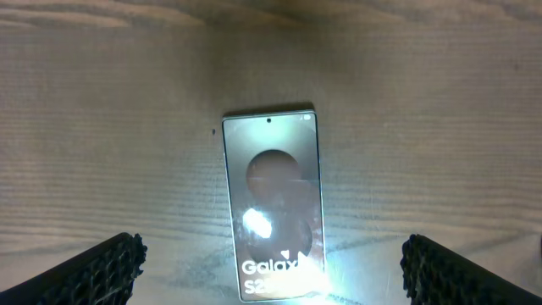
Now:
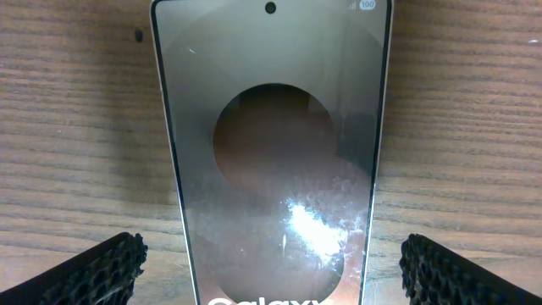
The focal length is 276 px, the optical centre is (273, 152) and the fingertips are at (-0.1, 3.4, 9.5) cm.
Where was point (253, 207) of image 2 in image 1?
[265, 207]
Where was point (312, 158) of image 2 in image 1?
[290, 182]
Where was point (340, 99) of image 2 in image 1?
[300, 155]
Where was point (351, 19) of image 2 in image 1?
[301, 123]
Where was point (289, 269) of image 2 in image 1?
[284, 242]
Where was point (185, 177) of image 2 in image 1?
[234, 194]
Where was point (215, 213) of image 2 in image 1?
[247, 211]
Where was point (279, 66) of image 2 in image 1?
[273, 143]
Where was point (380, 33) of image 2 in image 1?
[314, 127]
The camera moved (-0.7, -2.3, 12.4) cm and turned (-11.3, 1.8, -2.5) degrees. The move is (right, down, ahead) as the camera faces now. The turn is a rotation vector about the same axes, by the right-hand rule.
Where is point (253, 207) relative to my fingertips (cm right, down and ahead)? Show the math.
Same point in image 1: (265, 207)
Lens distortion: small
Corrected for the turn = (265, 207) rotated by (11.3, -1.8, 2.5) degrees = (255, 151)
Parallax in y = 151 - 207 = -56 px
Pixels from centre = 151 - 152 = -1 px
Depth = (focal length * move down - pixels from centre * move ahead) / parallax = (276 * (-2.3) - (-1) * 12.4) / (-56) = (-634.8 - (-12.4)) / (-56) = -622.4 / (-56) = 11.1 cm
Right of the camera = (x - centre x) * depth / focal length = (253 - 273) * 11.1 / 276 = -0.8 cm
Down from the camera = (y - centre y) * depth / focal length = (207 - 152) * 11.1 / 276 = 2.2 cm
From the fingertips = (right, down, depth) - fingertips = (-0.8, 2.2, 11.1) - (-0.1, 3.4, 9.5) = (-0.7, -1.2, 1.6) cm
Would the fingertips close on that exact spot? no
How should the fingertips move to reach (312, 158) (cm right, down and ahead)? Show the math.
Same point in image 1: (290, 182)
Lens distortion: small, but the parallax is too slight for a reliable depth
Depth ≈ 10.3 cm
Right of the camera = (x - centre x) * depth / focal length = (312 - 273) * 10.3 / 276 = 1.5 cm
Down from the camera = (y - centre y) * depth / focal length = (158 - 152) * 10.3 / 276 = 0.2 cm
From the fingertips = (right, down, depth) - fingertips = (1.5, 0.2, 10.3) - (-0.1, 3.4, 9.5) = (1.6, -3.2, 0.8) cm
Would the fingertips close on that exact spot? no
